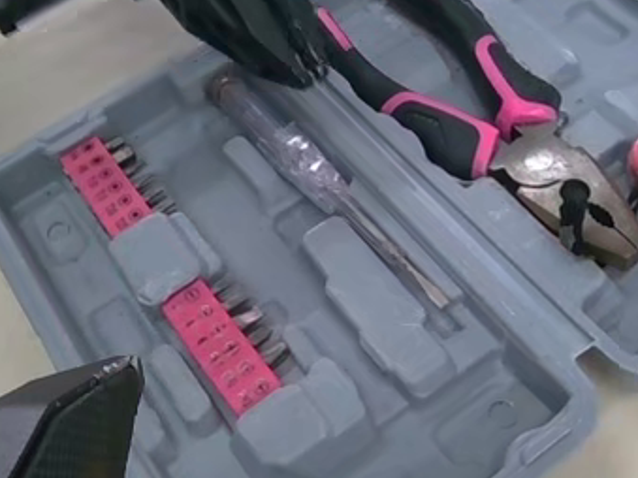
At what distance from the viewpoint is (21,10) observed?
9.01 inches

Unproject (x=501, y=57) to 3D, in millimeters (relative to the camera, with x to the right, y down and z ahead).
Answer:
(64, -63, 263)

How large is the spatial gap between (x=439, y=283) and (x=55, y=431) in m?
0.172

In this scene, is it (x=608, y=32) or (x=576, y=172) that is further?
(x=608, y=32)

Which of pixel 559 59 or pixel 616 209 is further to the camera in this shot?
pixel 559 59

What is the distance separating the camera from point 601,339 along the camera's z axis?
0.682ft

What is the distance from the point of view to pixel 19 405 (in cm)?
7.4

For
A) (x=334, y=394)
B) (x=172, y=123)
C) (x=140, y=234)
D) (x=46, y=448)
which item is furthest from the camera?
(x=172, y=123)

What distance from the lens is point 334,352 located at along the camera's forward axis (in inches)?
8.79

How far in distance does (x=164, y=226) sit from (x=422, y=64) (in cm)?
11.8

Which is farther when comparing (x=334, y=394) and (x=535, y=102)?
(x=535, y=102)

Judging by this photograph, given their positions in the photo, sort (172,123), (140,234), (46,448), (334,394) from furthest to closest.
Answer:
1. (172,123)
2. (140,234)
3. (334,394)
4. (46,448)

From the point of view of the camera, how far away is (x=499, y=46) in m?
0.267

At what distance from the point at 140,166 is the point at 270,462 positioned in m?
0.122

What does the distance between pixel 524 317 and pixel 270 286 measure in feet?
0.264

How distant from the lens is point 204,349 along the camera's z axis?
22.2cm

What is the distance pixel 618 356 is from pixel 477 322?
0.137 ft

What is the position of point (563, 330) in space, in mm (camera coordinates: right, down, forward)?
(72, 27, 214)

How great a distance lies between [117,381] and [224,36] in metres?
0.155

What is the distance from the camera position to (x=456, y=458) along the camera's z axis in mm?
205

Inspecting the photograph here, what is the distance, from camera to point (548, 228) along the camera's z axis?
232 millimetres

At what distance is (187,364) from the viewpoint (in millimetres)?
223

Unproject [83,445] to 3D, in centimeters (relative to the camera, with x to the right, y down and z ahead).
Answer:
(-2.6, 2.3, 7.9)
